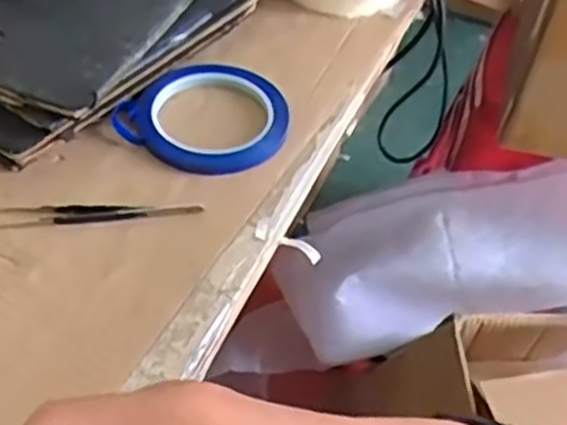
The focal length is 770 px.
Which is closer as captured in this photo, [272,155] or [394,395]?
[272,155]

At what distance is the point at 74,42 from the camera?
49.0 centimetres

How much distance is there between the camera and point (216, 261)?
44.7cm

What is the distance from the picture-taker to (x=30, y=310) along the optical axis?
16.11 inches

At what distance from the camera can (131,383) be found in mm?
391

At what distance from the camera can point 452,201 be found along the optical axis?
997mm

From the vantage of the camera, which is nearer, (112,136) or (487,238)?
(112,136)

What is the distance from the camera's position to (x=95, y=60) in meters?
0.479

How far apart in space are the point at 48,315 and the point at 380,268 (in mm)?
664

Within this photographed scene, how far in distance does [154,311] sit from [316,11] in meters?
0.309

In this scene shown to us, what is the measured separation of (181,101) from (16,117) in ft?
0.400

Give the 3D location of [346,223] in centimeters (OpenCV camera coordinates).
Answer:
(8.2, 1.5, 104.9)

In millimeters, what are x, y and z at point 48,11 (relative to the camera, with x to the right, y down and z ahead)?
(-158, -135, 509)

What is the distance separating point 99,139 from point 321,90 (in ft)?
0.532

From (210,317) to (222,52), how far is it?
23.8 centimetres

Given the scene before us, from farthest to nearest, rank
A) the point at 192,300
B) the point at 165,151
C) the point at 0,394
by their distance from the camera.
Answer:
1. the point at 165,151
2. the point at 192,300
3. the point at 0,394

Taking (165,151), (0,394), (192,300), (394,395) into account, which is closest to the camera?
(0,394)

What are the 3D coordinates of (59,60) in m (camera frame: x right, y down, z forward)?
(-0.141, -0.096, 0.475)

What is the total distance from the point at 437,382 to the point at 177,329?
59.1 cm

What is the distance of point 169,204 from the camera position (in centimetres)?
46.8

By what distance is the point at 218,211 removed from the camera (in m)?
0.466

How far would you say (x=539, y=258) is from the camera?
97.5 centimetres

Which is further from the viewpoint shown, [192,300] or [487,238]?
[487,238]
